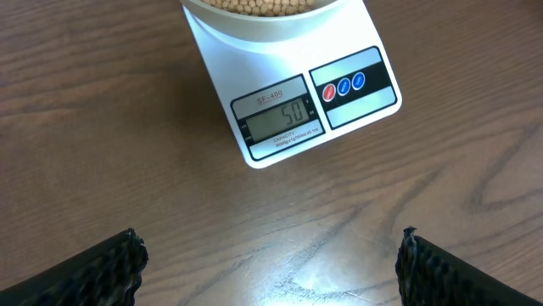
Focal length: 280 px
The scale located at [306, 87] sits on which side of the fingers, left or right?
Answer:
For the scale located at [306, 87], it's right.
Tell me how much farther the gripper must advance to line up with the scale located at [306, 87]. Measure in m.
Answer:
Approx. 0.166 meters.
